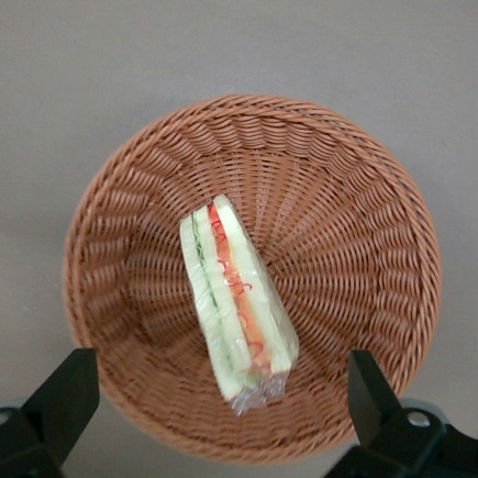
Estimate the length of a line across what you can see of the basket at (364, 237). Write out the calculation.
Real span ≈ 28.8 cm
Edges: (111, 399), (391, 156)
Apparent span = √((391 − 111)² + (399 − 156)²) = 371 px
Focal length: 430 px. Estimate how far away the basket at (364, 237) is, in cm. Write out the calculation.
Distance = focal length × real span ÷ apparent span = 430 × 28.8 ÷ 371 = 33.4 cm
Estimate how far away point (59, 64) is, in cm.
36.2
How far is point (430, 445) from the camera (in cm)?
9.4
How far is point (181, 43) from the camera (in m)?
0.361
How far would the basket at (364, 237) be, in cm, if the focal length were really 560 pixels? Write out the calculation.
Distance = focal length × real span ÷ apparent span = 560 × 28.8 ÷ 371 = 43.5 cm
